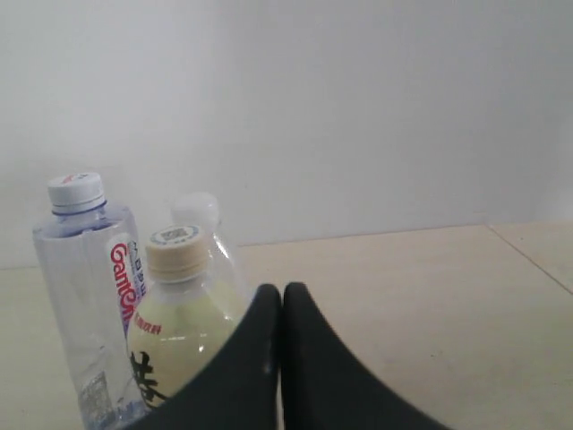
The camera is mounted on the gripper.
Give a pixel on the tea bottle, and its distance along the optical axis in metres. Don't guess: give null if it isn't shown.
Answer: (180,323), 0.215 m
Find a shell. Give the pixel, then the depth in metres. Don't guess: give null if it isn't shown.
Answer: null
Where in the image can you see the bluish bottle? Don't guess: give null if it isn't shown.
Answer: (85,287)
